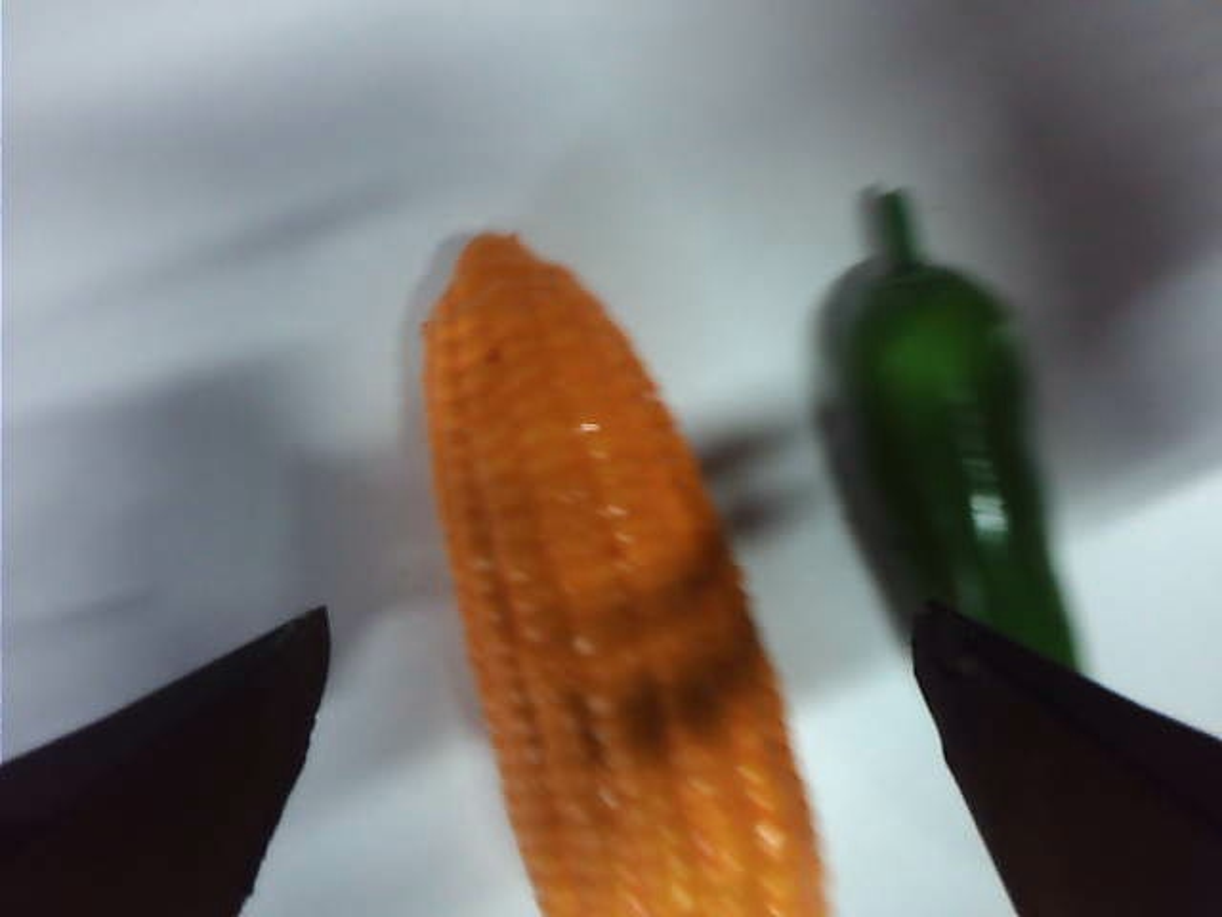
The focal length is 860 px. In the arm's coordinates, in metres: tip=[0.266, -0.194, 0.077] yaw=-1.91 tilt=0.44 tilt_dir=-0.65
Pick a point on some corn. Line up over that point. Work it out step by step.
Corn: at (634, 711)
Spot straight below the gripper: (622, 632)
Error right in the picture ≈ 0.001 m
Error up in the picture ≈ -0.012 m
Picture right, in the arm's axes = (cos(yaw), sin(yaw)) = (cos(-1.91), sin(-1.91)) = (-0.333, -0.943)
Picture up, in the arm's axes = (-sin(yaw), cos(yaw)) = (0.943, -0.333)
Move = error right × picture right + error up × picture up = 0.001 × (-0.333, -0.943) + (-0.012) × (0.943, -0.333) = (-0.012, 0.003) m
Goal = tip + move = (0.266, -0.194) + (-0.012, 0.003) = (0.254, -0.191) m
Distance to move = √((-0.012)² + 0.003²) = 0.012 m
Lined up already (within 0.02 m)? 0.012 < 0.02, so yes
